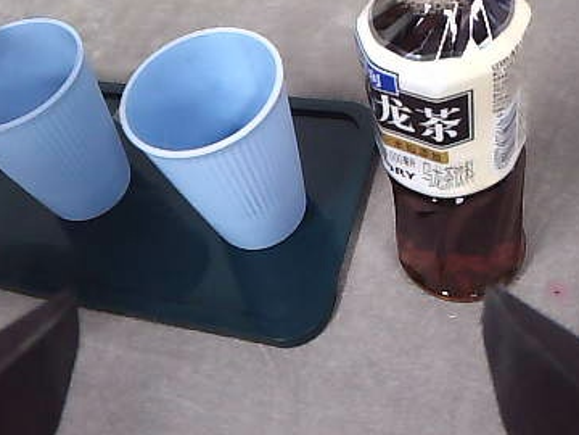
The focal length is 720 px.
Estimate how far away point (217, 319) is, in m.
0.382
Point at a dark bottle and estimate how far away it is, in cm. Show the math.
Position in the image: (439, 29)
Endpoints: (368, 95), (521, 100)
Size in the image = sqrt((521 - 368)^2 + (100 - 95)^2) = 153 px
True size ≈ 5.5 cm
Distance from the camera = focal length * true size / size in the image = 720 * 5.5 / 153 = 25.9 cm
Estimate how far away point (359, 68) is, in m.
0.478
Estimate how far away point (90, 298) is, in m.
0.411
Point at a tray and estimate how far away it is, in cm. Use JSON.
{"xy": [147, 261], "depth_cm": 41.7}
